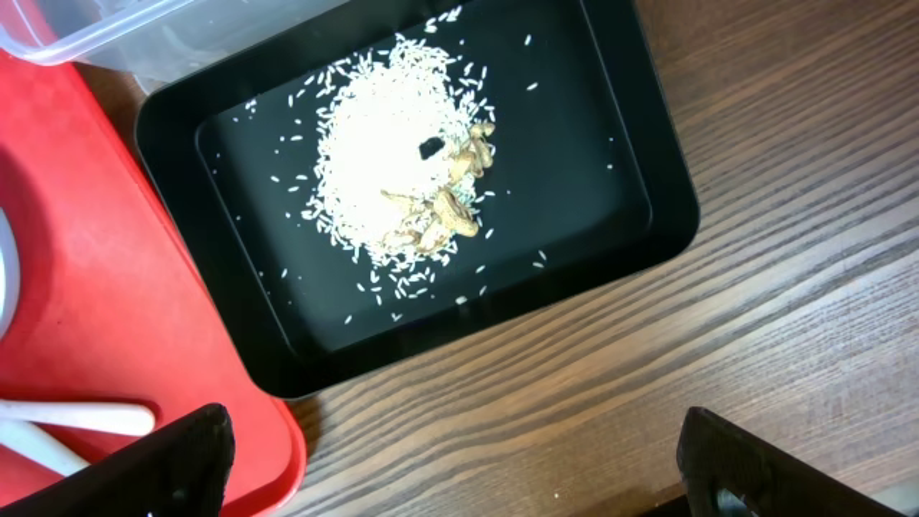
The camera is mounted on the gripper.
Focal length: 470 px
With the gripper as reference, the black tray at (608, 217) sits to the right.
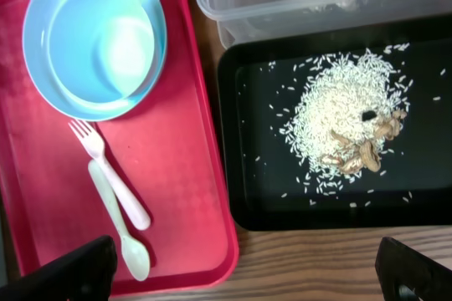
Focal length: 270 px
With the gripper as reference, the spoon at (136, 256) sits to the left.
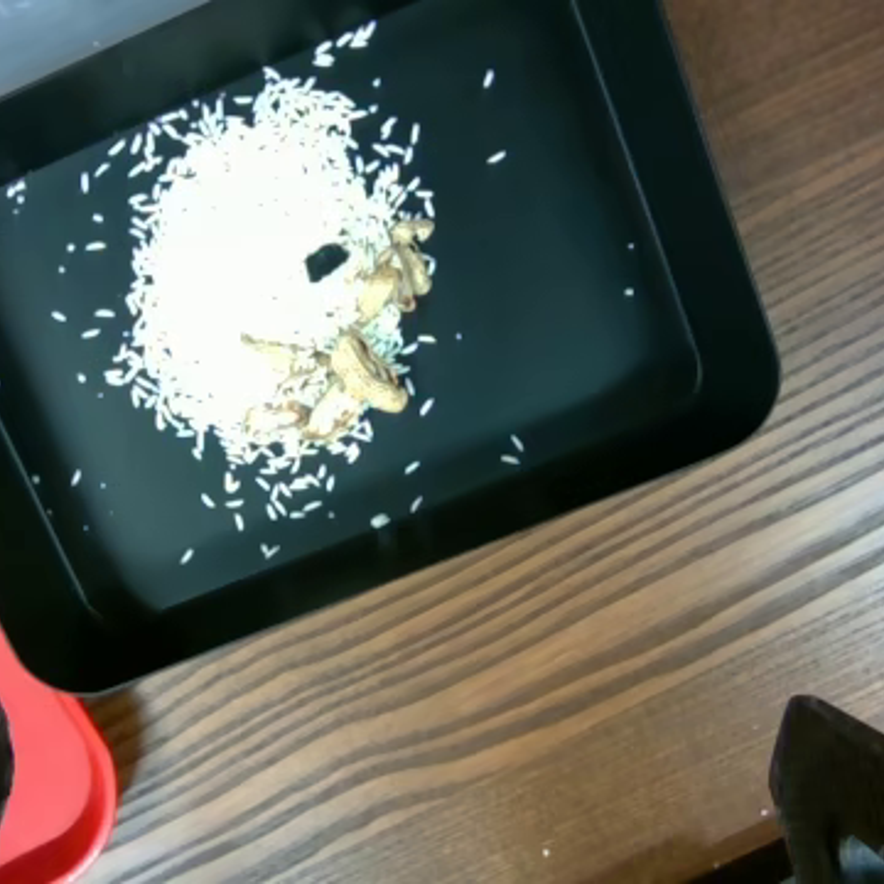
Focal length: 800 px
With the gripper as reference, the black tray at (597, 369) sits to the right.
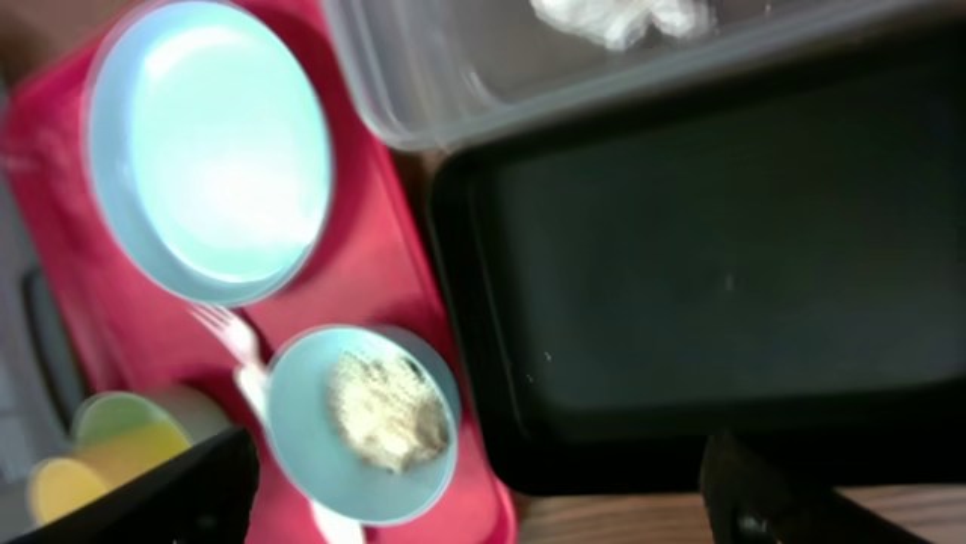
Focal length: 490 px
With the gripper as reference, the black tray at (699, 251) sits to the right.
